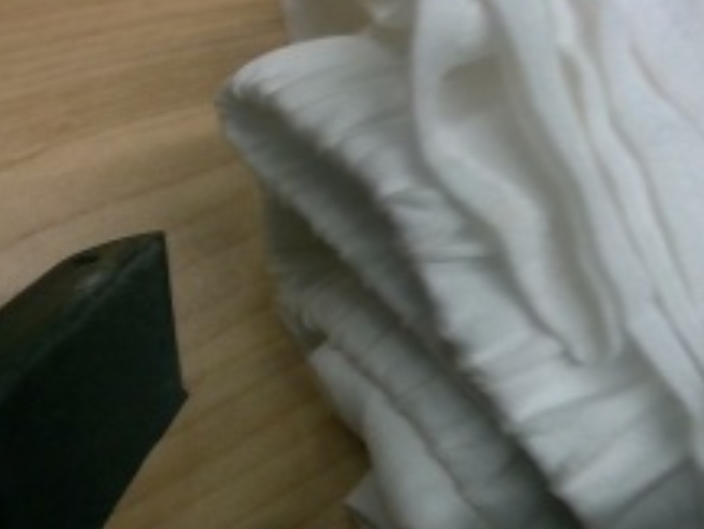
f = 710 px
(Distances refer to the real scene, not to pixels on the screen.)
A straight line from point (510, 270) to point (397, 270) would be 1.4 centimeters long.
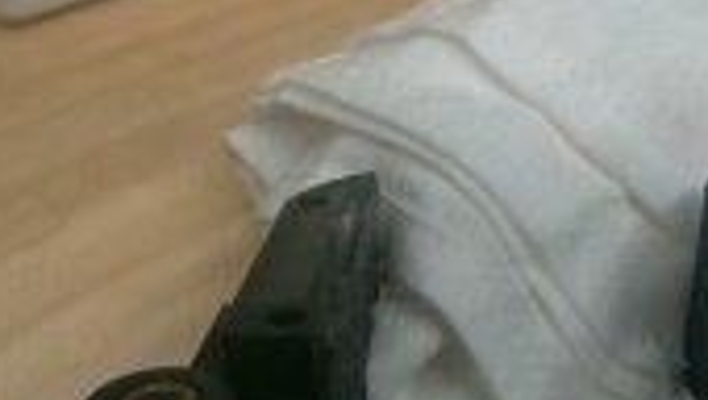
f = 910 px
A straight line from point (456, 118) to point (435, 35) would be 2.4 centimeters long.
